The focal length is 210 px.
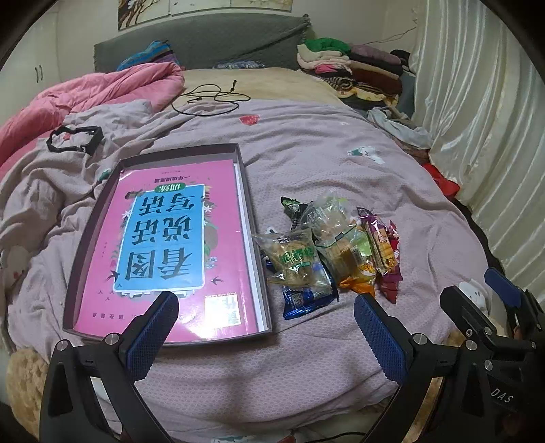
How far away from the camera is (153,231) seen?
0.24 meters

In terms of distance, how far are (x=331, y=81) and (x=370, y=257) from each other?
159.6 cm

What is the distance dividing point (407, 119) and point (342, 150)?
137.4cm

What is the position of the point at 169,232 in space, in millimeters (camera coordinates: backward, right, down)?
(-243, -124, -1)

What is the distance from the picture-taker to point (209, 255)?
9.05 inches

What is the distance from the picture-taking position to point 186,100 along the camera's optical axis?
644mm

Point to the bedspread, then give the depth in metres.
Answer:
(307, 164), 0.359 metres

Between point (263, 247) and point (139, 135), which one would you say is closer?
point (263, 247)

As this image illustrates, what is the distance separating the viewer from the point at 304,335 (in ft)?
0.61

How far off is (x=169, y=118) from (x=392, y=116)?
154.6 centimetres

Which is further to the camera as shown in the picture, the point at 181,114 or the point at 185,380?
the point at 181,114

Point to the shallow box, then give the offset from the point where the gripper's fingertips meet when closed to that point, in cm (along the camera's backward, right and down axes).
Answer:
(248, 213), offset (-12.2, -2.4, -5.9)

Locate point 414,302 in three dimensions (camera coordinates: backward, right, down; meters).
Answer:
(-0.208, 0.184, 0.087)

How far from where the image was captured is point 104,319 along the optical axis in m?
0.16

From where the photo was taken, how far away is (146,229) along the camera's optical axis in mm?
242

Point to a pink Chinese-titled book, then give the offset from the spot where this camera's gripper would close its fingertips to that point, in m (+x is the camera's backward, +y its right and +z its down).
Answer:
[177,245], offset (-0.103, -0.107, -0.020)

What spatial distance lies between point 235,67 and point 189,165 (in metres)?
1.61

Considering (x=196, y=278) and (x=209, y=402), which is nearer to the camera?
(x=209, y=402)

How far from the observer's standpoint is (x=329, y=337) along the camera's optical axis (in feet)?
0.61

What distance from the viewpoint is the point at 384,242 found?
21.1 cm
